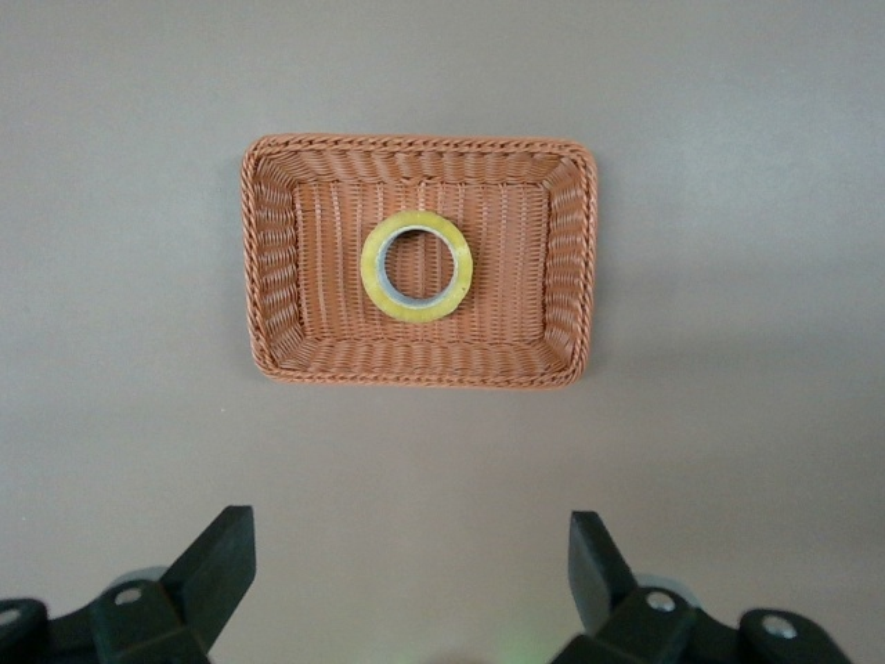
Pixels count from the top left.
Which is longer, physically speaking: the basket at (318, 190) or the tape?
the basket
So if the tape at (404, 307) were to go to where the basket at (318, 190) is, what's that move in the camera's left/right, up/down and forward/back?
left 9.4 cm; up 12.7 cm; forward 2.7 cm
